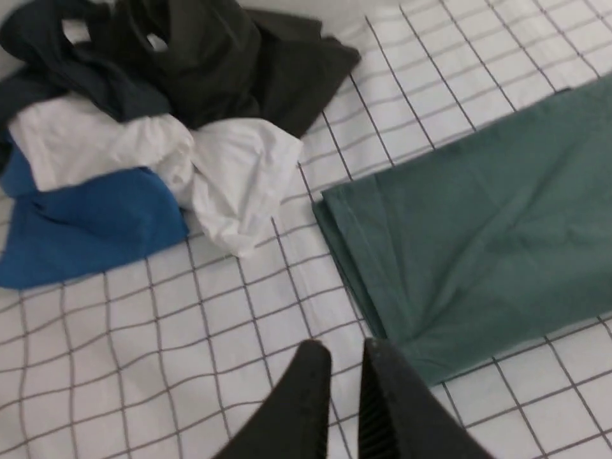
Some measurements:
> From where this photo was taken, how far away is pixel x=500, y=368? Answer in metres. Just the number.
0.461
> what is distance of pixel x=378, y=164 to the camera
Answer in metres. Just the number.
0.591
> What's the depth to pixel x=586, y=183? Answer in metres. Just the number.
0.495
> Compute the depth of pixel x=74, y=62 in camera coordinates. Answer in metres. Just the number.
0.583
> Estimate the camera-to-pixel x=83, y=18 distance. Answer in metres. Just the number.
0.606
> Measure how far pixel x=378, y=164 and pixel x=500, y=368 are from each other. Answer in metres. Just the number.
0.237
